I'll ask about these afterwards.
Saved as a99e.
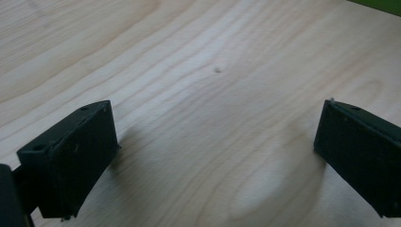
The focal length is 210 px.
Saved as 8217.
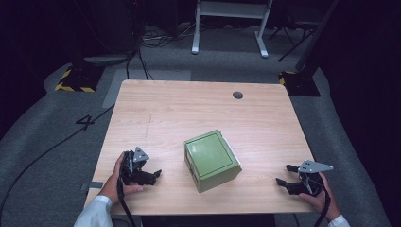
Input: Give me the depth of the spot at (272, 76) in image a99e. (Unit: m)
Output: 0.111 m
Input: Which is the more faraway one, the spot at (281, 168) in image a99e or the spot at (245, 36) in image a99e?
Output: the spot at (245, 36) in image a99e
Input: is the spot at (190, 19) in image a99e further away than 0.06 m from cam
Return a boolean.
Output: true
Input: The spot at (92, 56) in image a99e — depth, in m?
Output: 0.117 m
